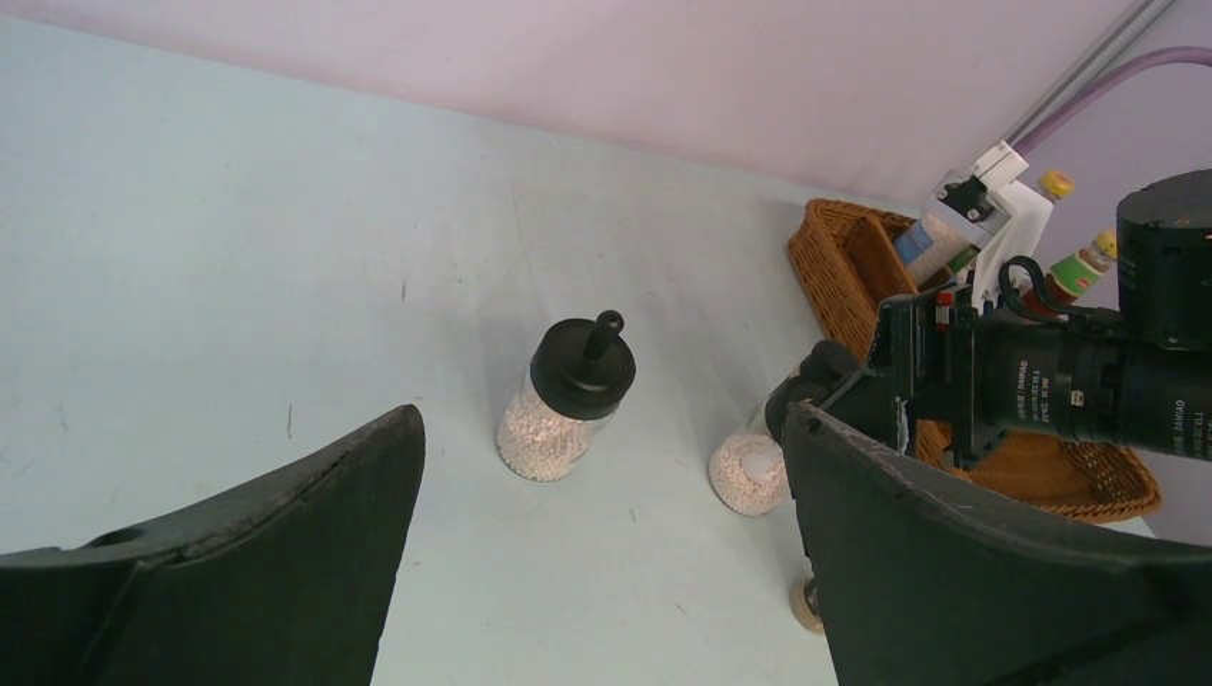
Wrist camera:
1. Seen from the camera, which is farther off, the wicker tray or the jar at (578, 378)?
A) the wicker tray
B) the jar
A)
2. Judging by the image, how wide do you think the jar at (578, 378) is?
A) 59 millimetres
B) 99 millimetres
A)
